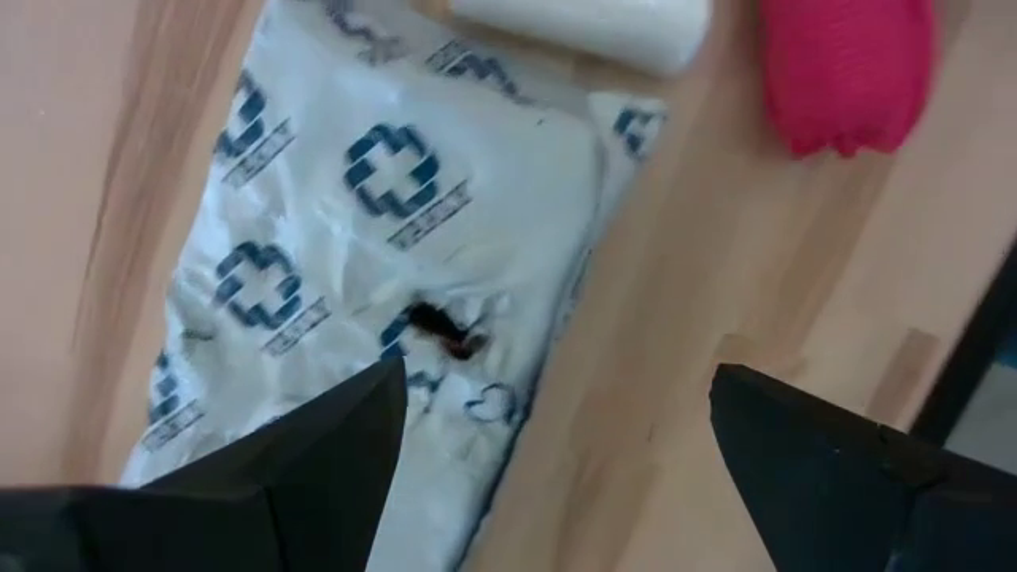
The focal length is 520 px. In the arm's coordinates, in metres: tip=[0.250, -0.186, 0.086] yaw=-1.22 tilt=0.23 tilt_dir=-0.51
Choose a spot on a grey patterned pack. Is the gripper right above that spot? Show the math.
Grey patterned pack: at (366, 272)
Spot straight below the gripper: (529, 337)
Error right in the picture ≈ -0.043 m
Error up in the picture ≈ 0.019 m
Picture right, in the arm's axes = (cos(yaw), sin(yaw)) = (cos(-1.22), sin(-1.22)) = (0.344, -0.939)
Picture up, in the arm's axes = (-sin(yaw), cos(yaw)) = (0.939, 0.344)
Move = error right × picture right + error up × picture up = -0.043 × (0.344, -0.939) + 0.019 × (0.939, 0.344) = (0.003, 0.047) m
Target = tip + move = (0.250, -0.186) + (0.003, 0.047) = (0.253, -0.139) m
Length of the move = √(0.003² + 0.047²) = 0.047 m
Lined up (within 0.02 m)? 0.047 ≥ 0.02, so no
